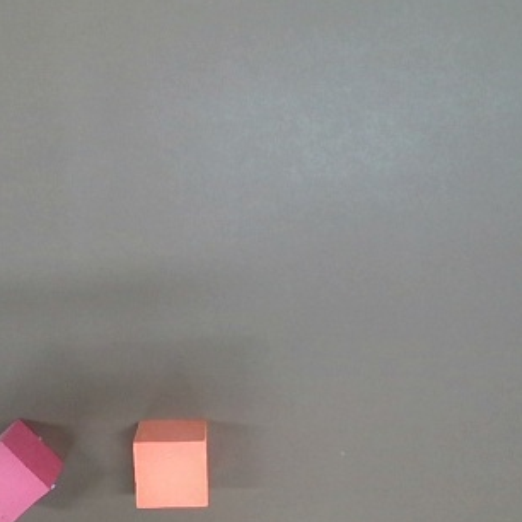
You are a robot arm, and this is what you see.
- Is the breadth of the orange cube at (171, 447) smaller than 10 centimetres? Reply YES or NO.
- YES.
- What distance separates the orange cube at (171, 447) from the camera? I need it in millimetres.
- The orange cube at (171, 447) sits about 555 millimetres away.
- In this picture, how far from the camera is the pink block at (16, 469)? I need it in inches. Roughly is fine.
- 22 inches.
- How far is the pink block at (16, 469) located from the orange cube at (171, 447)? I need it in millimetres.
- Looks like 132 millimetres.
